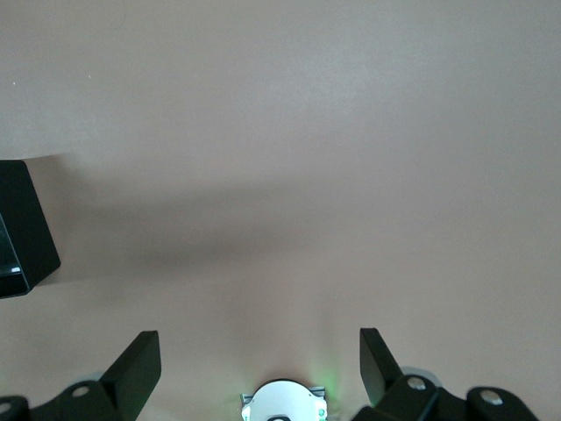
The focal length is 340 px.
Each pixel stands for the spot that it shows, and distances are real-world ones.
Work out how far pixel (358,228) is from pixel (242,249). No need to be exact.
9in
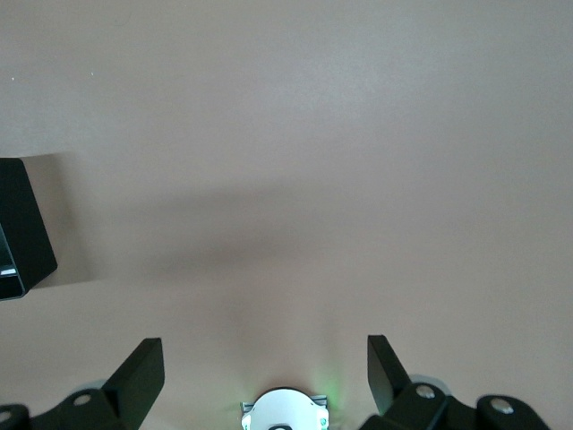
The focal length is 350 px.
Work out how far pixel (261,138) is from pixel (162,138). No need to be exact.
7in
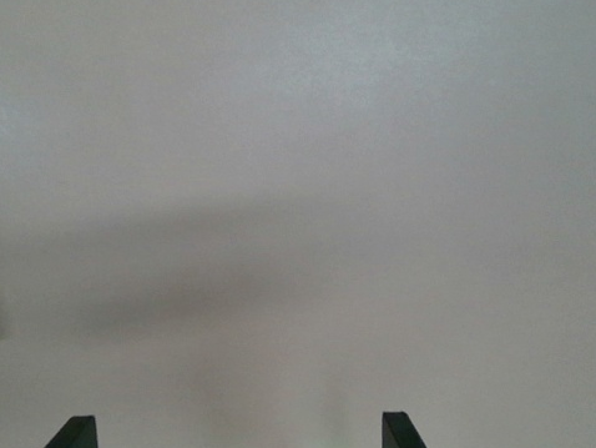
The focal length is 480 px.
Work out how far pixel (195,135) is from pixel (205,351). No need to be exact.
12in
